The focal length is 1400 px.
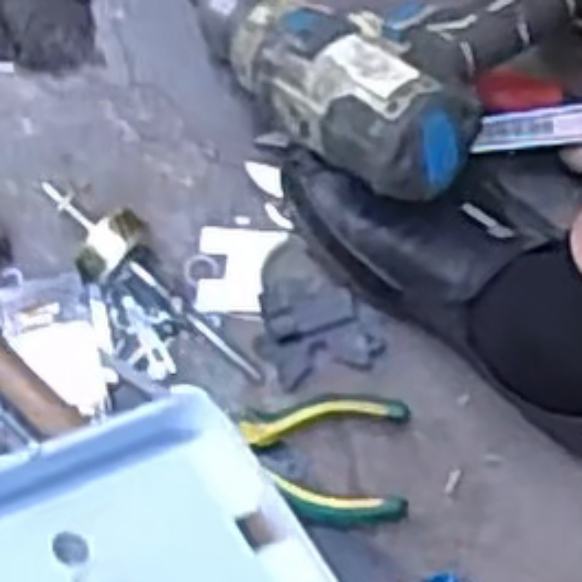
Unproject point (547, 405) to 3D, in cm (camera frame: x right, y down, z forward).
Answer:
(12.8, 5.7, 70.4)

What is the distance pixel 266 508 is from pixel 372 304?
53.1 cm

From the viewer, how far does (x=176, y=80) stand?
0.843m

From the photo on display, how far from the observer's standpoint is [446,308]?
0.719 meters

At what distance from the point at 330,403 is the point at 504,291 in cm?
11.2

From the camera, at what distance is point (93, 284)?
79.6 centimetres

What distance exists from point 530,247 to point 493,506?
142 mm

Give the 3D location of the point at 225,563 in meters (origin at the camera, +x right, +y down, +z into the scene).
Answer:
(-0.012, 0.048, 0.244)

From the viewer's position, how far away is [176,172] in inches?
32.75

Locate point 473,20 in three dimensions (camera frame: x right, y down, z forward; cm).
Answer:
(9.6, -14.2, 75.9)

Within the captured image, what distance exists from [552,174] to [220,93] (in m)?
0.200

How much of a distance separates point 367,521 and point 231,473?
496 millimetres

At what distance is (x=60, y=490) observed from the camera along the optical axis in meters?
0.239

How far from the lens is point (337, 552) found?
0.734m

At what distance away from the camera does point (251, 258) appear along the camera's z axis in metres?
0.807

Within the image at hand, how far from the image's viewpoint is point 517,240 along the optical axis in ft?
2.382

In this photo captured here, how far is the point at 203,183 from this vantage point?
0.832 meters
